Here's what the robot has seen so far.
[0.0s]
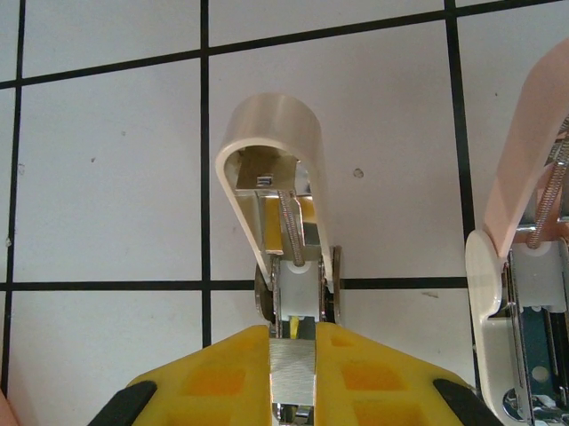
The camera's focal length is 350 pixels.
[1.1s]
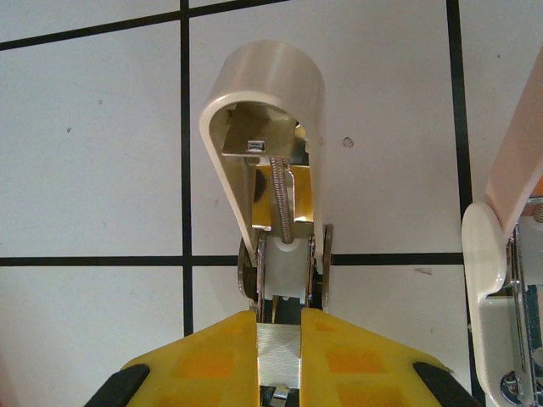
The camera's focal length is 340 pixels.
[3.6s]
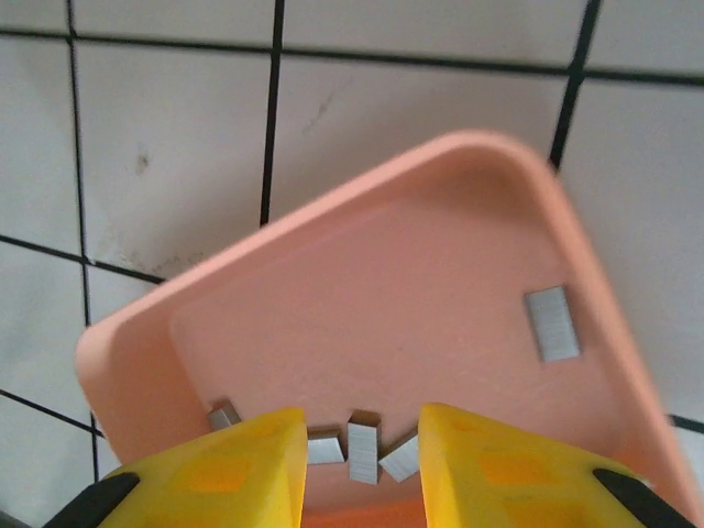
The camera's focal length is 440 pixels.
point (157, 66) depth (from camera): 17 cm
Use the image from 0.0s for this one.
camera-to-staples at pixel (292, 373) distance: 11 cm
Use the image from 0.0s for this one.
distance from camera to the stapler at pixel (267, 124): 7 cm
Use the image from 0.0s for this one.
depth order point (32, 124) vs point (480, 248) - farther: Point (32, 124)
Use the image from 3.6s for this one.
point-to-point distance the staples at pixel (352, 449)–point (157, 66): 17 cm
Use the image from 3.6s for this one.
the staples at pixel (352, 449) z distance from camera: 18 cm
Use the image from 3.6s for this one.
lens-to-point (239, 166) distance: 17 cm
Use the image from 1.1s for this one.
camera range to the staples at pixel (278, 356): 10 cm
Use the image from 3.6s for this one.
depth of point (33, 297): 23 cm
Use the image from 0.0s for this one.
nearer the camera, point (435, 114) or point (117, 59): Point (435, 114)
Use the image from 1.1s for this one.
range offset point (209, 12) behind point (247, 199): 5 cm
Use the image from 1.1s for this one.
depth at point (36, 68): 15 cm
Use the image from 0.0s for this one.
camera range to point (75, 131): 16 cm
